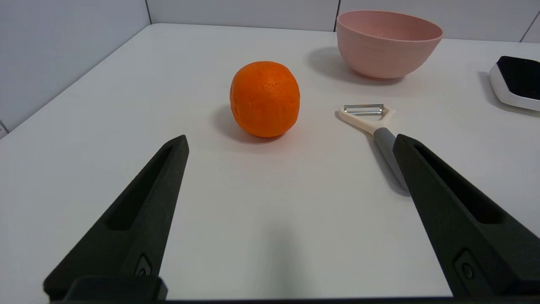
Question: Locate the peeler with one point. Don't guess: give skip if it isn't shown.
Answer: (373, 123)

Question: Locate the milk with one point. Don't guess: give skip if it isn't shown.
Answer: skip

